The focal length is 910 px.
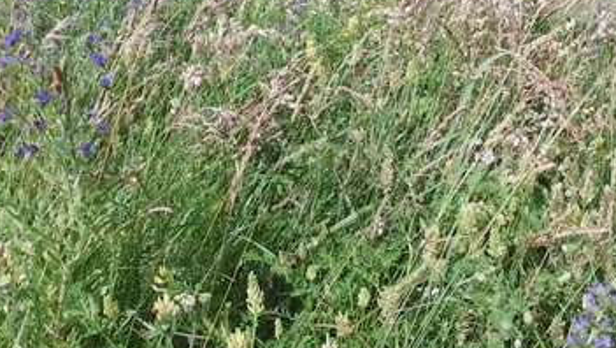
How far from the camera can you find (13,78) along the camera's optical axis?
2.30m

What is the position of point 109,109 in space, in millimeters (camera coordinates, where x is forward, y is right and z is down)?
(1678, -367, -119)

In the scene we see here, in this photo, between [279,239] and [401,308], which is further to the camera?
[279,239]

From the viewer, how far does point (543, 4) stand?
7.75 feet

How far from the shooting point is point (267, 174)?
202 centimetres

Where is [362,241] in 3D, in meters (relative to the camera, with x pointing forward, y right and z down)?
(1.82, 0.11, 0.14)

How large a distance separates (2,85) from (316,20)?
1.25 meters

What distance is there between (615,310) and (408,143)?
724 millimetres

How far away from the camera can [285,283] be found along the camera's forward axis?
192 centimetres

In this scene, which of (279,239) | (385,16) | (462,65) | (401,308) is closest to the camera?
(401,308)

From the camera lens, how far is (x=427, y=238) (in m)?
1.69

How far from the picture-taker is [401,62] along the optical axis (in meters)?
2.40

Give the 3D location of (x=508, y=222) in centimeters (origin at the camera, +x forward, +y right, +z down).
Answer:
(202, 45, 11)

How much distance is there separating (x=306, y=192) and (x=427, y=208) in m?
0.27

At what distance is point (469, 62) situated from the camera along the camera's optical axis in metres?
2.32

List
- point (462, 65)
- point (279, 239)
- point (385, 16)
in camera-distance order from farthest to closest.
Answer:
point (385, 16) > point (462, 65) > point (279, 239)

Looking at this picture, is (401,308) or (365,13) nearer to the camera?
(401,308)

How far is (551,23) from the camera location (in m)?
3.20

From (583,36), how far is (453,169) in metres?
0.74

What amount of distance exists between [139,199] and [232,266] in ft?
0.83

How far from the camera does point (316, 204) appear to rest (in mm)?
2016

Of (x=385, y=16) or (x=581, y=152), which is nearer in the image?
(x=581, y=152)

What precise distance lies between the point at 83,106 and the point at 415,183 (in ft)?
2.40
